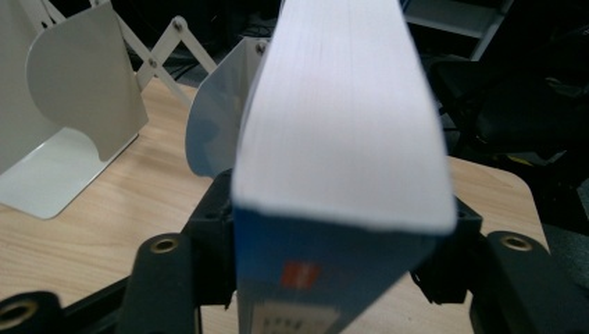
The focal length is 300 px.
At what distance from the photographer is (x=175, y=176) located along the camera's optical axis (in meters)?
0.334

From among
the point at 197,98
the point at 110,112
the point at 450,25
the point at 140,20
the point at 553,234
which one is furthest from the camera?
the point at 450,25

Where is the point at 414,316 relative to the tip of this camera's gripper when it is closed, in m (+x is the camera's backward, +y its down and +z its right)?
(-0.151, 0.122, 0.097)

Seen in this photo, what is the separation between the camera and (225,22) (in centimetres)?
158.2

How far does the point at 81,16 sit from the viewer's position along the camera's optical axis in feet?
0.766

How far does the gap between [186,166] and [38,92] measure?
0.495 ft

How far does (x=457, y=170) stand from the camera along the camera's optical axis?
1.253 ft

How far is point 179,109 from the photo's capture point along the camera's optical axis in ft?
1.329

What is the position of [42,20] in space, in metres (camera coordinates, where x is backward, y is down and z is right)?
(-0.292, -0.143, -0.244)

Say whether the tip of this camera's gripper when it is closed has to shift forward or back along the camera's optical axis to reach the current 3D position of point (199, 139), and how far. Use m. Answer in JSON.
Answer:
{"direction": "forward", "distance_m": 0.107}

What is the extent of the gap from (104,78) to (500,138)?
899mm

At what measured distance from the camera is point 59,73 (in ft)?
0.753

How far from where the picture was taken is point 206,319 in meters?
0.244

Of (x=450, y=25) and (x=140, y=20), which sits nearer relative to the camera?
(x=140, y=20)

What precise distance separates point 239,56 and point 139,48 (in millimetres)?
120

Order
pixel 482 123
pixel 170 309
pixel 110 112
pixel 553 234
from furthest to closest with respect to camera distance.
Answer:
1. pixel 553 234
2. pixel 482 123
3. pixel 110 112
4. pixel 170 309

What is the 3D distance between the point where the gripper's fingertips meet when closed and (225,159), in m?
0.160

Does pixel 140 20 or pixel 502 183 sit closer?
pixel 502 183

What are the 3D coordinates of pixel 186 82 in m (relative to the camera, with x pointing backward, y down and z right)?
(-1.500, -0.424, -0.531)

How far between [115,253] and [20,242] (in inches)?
3.36

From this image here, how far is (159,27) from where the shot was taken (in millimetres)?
1439

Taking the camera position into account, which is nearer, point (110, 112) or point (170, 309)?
point (170, 309)

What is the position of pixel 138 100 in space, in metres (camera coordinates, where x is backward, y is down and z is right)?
(-0.326, -0.073, -0.169)

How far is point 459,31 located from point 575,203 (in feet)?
3.133

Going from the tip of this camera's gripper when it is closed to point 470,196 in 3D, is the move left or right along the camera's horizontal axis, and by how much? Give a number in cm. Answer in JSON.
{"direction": "right", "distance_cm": 20.1}

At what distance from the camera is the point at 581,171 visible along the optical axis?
1.026 m
